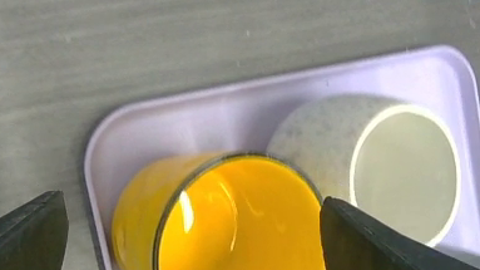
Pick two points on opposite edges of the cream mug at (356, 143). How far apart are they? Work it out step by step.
True size ≈ 9.9 cm
Opposite edges: (292, 112), (459, 193)
Size in pixels = √((459 - 292)² + (193 - 112)²) = 186 px
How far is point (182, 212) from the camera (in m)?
0.28
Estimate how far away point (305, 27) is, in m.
0.33
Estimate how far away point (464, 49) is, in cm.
39.2
